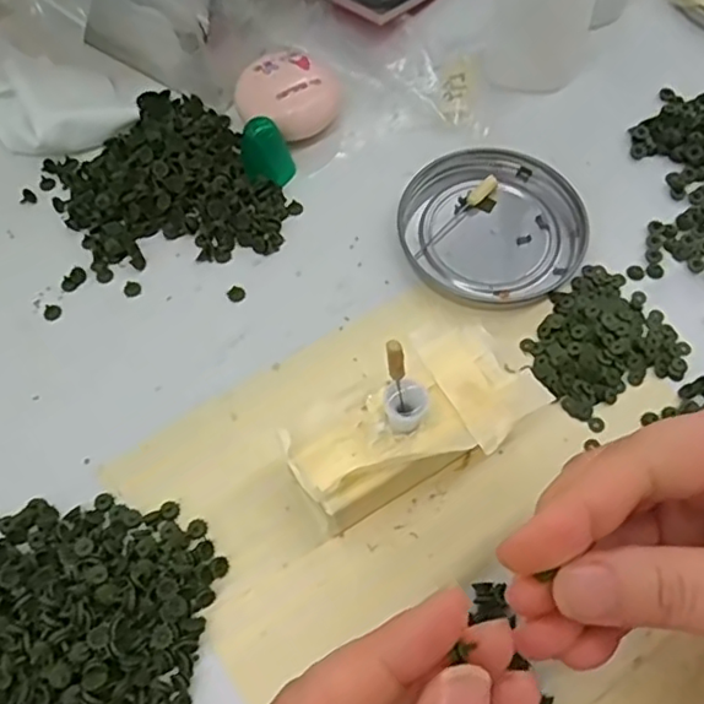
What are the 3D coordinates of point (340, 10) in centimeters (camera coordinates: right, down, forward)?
(-0.6, -17.4, 34.9)

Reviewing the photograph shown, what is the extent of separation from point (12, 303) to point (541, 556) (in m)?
0.24

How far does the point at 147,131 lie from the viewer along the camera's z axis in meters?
0.32

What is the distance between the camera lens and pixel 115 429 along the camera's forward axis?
0.876 feet

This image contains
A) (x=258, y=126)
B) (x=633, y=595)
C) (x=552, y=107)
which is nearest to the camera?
(x=633, y=595)

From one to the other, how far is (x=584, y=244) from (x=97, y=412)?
21.4 cm

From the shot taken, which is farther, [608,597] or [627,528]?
[627,528]

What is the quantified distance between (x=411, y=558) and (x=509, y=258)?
0.442 ft

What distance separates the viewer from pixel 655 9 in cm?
35.9

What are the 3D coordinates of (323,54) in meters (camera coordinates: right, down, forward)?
(-0.014, -0.149, 0.343)

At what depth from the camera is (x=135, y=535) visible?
0.798 feet

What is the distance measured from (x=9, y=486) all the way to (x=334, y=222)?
17.0cm

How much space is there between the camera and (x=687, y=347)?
275mm

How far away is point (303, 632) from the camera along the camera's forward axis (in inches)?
9.10

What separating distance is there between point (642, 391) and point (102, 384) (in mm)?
214

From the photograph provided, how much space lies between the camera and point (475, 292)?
0.29 metres

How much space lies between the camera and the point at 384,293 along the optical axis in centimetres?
29.1

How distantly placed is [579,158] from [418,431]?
0.562ft

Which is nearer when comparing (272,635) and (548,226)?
(272,635)

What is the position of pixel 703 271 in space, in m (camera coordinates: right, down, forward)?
(0.149, -0.034, 0.290)

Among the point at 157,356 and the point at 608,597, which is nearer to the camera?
the point at 608,597

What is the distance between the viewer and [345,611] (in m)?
0.23

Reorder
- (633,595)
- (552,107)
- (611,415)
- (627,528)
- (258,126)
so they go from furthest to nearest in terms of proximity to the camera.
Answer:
(552,107) → (258,126) → (611,415) → (627,528) → (633,595)
